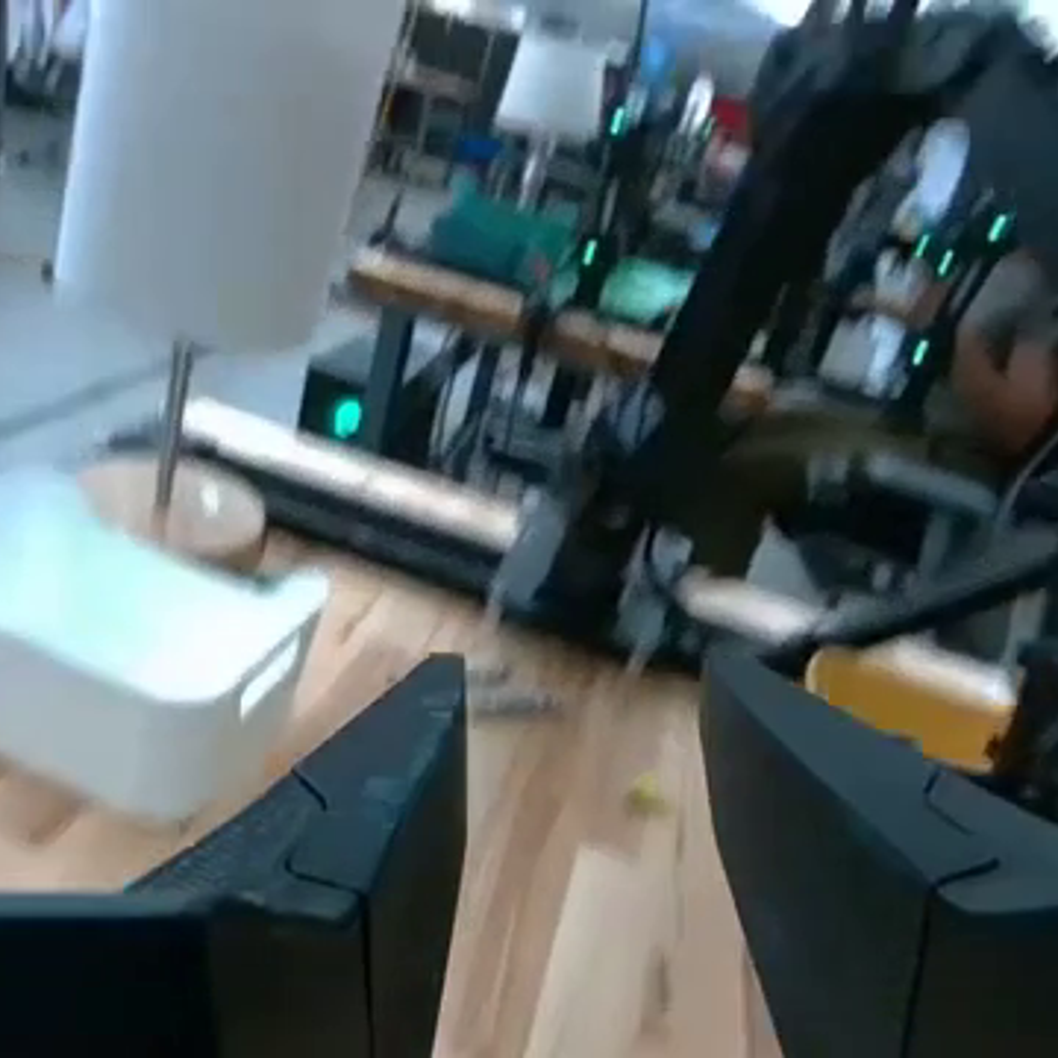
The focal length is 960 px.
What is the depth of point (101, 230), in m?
0.514
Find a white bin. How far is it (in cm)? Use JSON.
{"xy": [51, 662], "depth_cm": 40.9}
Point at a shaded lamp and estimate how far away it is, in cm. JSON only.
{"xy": [227, 83], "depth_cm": 47.9}
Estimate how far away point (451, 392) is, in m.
2.694
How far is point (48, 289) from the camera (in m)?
3.881
